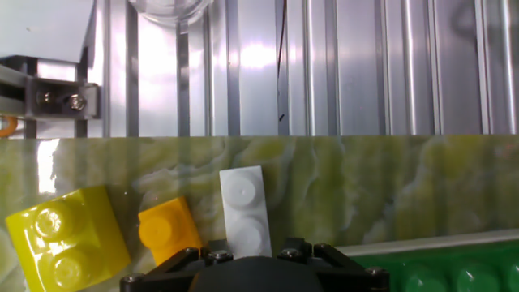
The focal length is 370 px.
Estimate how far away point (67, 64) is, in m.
0.289
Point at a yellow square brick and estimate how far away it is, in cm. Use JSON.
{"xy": [66, 238], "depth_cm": 23.3}
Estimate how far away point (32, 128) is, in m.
0.286
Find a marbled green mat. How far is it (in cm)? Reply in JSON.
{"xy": [389, 191], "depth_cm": 28.5}
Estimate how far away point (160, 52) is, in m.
0.291
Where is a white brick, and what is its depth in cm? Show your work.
Pixel: (246, 208)
Edge pixels: (223, 216), (266, 210)
Size in pixels = sqrt((266 - 223)**2 + (216 - 210)**2) = 43 px
Physical size ~ 3.0 cm
Distance = focal length * physical size / size in pixels = 370 * 3.0 / 43 = 25.8 cm
